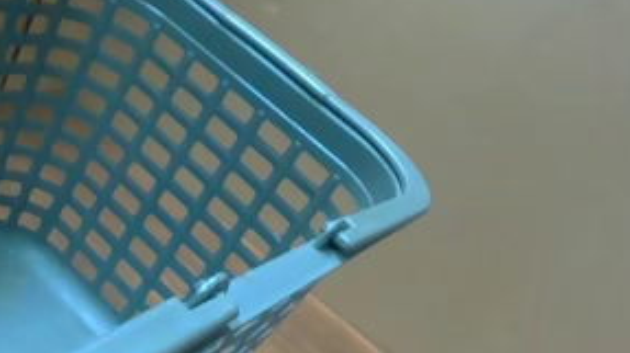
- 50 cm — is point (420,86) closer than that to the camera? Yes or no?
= No.
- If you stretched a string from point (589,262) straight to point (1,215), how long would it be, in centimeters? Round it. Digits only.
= 54
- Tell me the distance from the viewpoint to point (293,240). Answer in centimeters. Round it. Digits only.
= 47
